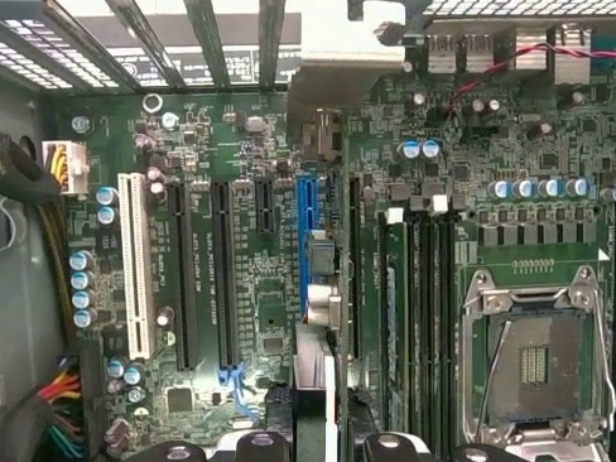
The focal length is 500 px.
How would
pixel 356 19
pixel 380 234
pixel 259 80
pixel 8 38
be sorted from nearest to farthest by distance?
pixel 356 19, pixel 8 38, pixel 259 80, pixel 380 234

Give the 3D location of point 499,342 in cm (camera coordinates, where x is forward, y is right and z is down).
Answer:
(25.5, 9.8, 5.7)

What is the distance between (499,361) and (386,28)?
0.20 meters

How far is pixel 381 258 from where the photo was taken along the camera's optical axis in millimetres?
246

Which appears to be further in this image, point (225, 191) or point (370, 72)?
point (225, 191)

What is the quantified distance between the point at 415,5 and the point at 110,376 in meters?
0.20

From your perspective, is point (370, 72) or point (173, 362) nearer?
point (370, 72)

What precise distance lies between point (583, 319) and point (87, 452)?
0.820 feet

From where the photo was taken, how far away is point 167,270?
9.39 inches

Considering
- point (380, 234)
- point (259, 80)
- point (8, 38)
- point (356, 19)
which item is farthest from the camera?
point (380, 234)

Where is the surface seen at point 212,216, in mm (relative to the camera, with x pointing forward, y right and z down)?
(238, -46, -7)

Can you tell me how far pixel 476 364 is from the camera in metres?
0.26

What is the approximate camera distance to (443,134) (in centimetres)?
24.9

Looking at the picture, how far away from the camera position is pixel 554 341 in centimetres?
25.8

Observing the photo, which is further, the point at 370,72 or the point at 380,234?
the point at 380,234

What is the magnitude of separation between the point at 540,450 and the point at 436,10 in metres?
0.22

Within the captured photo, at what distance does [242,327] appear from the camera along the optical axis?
0.24m

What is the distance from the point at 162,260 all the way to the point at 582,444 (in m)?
0.24

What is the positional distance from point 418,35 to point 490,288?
0.13 meters

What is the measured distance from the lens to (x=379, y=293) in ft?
0.81

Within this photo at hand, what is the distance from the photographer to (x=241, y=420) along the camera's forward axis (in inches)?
9.63

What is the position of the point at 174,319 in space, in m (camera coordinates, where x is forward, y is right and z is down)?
(0.238, -0.065, 0.043)

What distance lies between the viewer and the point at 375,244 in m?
0.25
